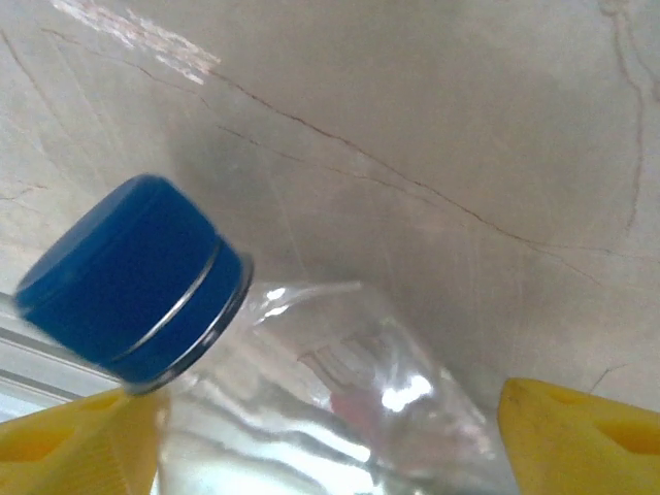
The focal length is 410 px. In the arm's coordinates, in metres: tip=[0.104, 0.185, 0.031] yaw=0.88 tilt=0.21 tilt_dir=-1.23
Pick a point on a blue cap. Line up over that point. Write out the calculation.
Blue cap: pixel (129, 273)
Where the gripper would land: (340, 323)
Gap right in the picture ≈ -0.027 m
Gap up in the picture ≈ 0.048 m
Picture right, in the arm's axes = (cos(yaw), sin(yaw)) = (cos(0.88), sin(0.88)) = (0.637, 0.771)
Picture up, in the arm's axes = (-sin(yaw), cos(yaw)) = (-0.771, 0.637)
Move = gap right * picture right + gap up * picture up = -0.027 * (0.637, 0.771) + 0.048 * (-0.771, 0.637) = (-0.054, 0.010) m
New position = tip + move = (0.104, 0.185) + (-0.054, 0.010) = (0.050, 0.195) m
Distance to move = sqrt((-0.054)^2 + 0.010^2) = 0.055 m
Lined up before the move (within 0.02 m)? 0.055 >= 0.02, so no
